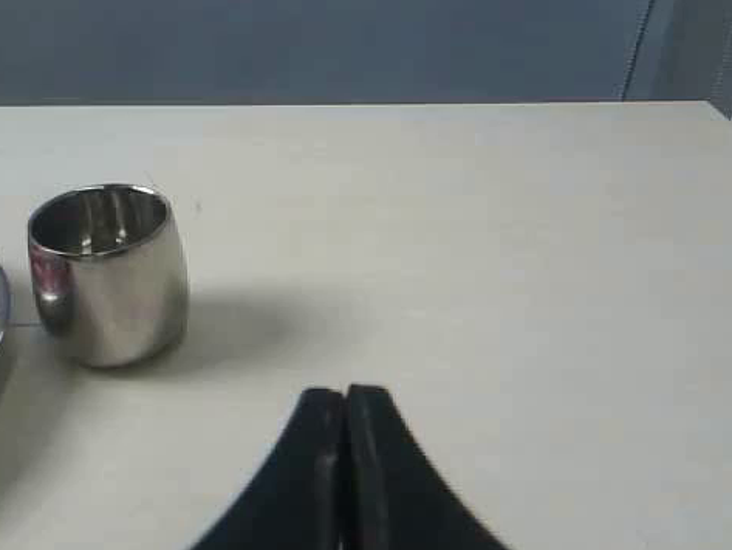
The spot at x=367, y=501: less than 200 millimeters from camera?
Answer: yes
Looking at this photo, what's the depth of the cup seen at x=109, y=278?
Answer: 342 millimeters
For this image, determine the depth of the spot at x=11, y=398.
Answer: 372 millimeters
Checking: how far is the spot at x=704, y=62 from my camera right now?
Answer: 929 millimeters
What's the distance from my viewpoint to the spot at x=174, y=476?
Answer: 338 millimeters
Depth to the spot at x=574, y=392, please.
Answer: 388 millimeters
Along the viewing direction, how far away is the spot at x=641, y=321?
Answer: 435 millimeters
Need depth of the spot at x=339, y=316 from the camera.
Answer: 431 millimeters
